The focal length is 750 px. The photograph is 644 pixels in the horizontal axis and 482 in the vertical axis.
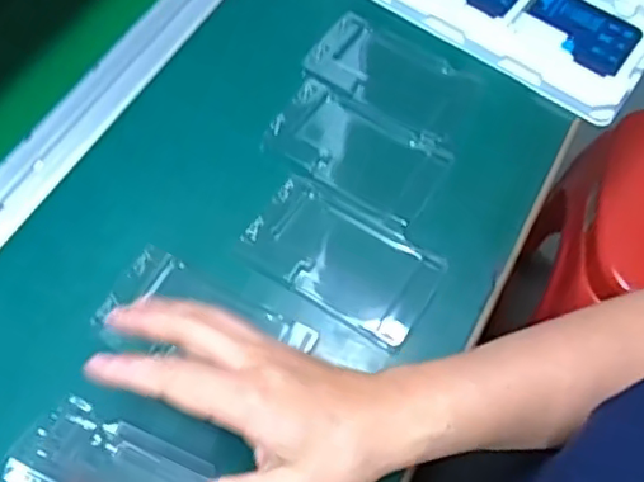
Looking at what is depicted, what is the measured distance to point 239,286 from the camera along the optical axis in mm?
482

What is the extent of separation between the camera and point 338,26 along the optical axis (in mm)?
596

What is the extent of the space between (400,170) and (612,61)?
202 mm

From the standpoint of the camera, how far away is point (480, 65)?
0.591m

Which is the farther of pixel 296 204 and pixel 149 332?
pixel 296 204

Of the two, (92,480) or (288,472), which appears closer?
(288,472)

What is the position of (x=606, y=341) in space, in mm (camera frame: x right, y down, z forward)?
(153, 54, 405)

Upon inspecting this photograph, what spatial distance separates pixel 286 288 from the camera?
1.591ft

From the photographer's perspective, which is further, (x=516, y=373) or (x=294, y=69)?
(x=294, y=69)

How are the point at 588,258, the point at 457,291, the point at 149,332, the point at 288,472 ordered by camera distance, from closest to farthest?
1. the point at 288,472
2. the point at 149,332
3. the point at 457,291
4. the point at 588,258

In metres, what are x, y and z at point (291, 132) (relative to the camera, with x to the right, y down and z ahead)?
(-0.022, -0.078, 0.540)

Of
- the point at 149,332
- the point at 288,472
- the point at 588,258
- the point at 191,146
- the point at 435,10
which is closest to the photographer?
the point at 288,472

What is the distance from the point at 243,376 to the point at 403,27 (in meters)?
0.359

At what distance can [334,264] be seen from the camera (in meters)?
0.492

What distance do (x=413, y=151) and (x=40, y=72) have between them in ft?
2.119

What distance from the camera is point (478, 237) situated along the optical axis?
1.676 ft

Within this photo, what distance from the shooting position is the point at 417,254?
0.501 m

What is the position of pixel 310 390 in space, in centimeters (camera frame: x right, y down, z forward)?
(-0.6, 7.2, 36.3)

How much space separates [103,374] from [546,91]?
0.397m

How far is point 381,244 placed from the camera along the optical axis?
0.503 m

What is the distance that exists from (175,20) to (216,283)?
0.244m

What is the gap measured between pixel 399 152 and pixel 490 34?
0.136 m

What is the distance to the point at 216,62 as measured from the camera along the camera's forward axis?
1.947ft
